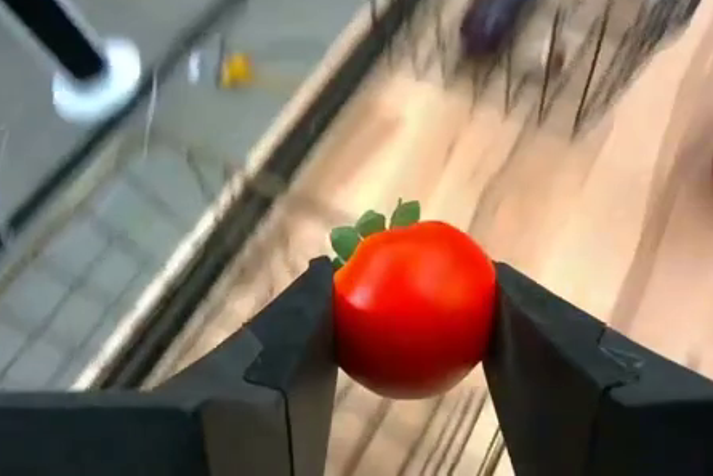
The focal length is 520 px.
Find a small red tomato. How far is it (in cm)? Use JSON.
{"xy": [412, 303], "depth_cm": 8.5}
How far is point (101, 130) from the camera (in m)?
1.580
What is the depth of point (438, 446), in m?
0.286
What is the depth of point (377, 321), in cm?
8.5
